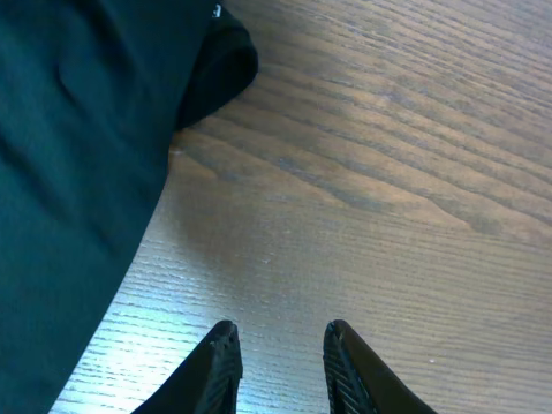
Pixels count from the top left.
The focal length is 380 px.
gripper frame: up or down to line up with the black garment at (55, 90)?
up
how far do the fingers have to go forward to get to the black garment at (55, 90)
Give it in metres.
0.097 metres
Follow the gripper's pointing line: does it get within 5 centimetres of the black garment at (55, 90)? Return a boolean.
false
